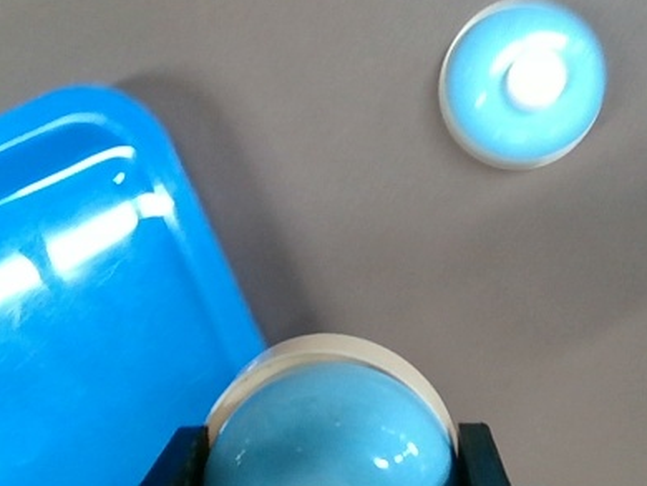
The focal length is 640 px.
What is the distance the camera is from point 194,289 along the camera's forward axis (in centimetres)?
28.4

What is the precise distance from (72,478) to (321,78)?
0.214 m

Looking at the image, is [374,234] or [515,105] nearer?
[515,105]

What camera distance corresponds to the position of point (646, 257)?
0.259 m

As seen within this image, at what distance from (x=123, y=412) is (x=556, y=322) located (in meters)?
0.196

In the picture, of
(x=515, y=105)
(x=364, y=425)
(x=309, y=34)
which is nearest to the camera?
(x=364, y=425)

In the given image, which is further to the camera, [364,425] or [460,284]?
[460,284]

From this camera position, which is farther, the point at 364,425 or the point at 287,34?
the point at 287,34

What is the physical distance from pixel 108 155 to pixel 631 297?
230mm

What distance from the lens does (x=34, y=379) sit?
30.0cm

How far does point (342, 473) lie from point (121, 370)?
18.7cm

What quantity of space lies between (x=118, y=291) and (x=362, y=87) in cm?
13.7

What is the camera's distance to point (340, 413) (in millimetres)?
137

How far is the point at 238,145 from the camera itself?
0.275m

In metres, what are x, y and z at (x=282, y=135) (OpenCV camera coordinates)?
(-0.017, -0.046, 0.271)

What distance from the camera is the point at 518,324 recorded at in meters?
0.272

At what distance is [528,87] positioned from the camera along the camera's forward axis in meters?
0.218

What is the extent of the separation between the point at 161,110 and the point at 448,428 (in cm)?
18.7

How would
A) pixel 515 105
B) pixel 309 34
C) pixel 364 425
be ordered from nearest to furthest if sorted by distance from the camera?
pixel 364 425, pixel 515 105, pixel 309 34

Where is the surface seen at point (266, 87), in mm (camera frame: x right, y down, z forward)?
(-24, -65, 269)

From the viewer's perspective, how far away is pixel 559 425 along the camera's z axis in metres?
0.278

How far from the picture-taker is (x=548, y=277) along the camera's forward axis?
0.876 ft

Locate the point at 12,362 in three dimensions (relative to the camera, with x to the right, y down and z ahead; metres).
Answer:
(-0.139, 0.053, 0.300)
